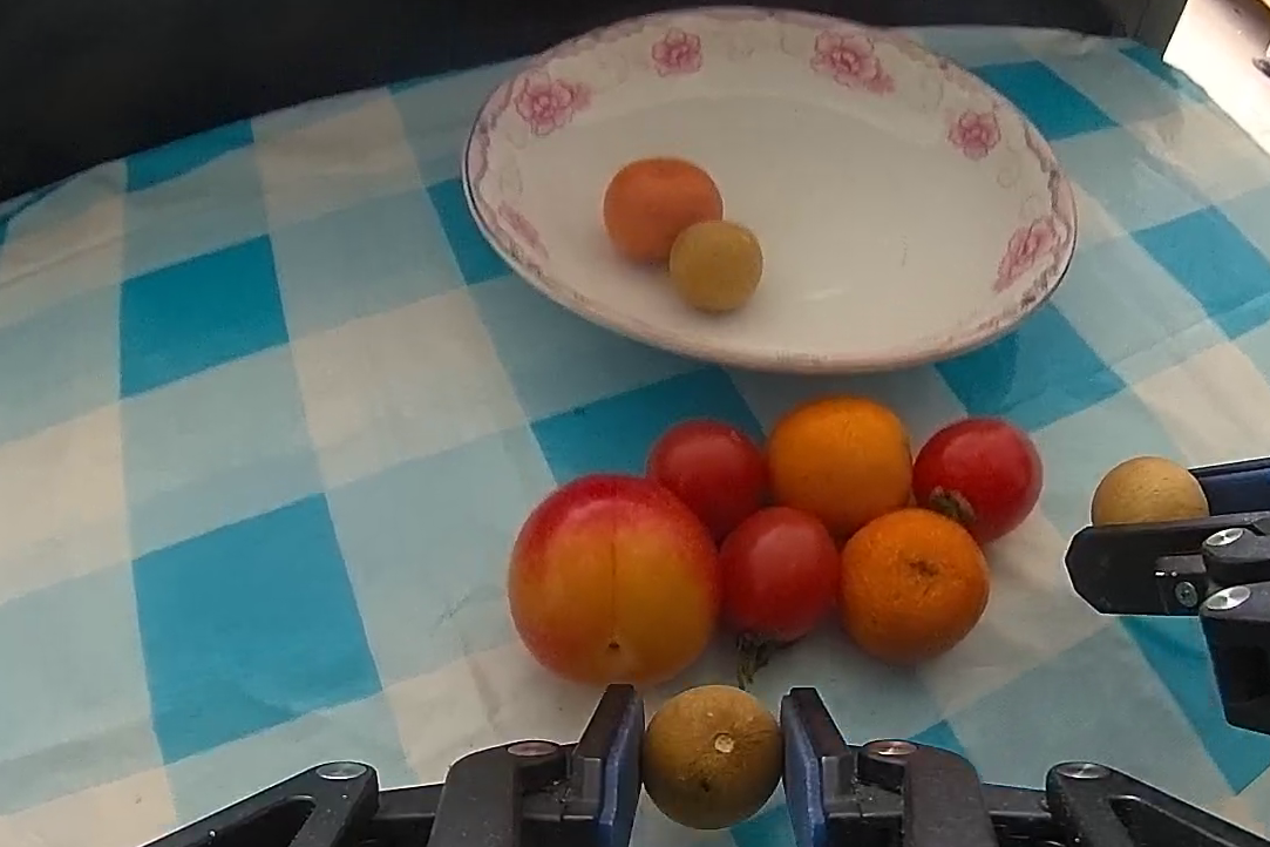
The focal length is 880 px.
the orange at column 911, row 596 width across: 32 millimetres
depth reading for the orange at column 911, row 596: 178 millimetres
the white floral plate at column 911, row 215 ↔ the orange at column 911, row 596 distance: 145 millimetres
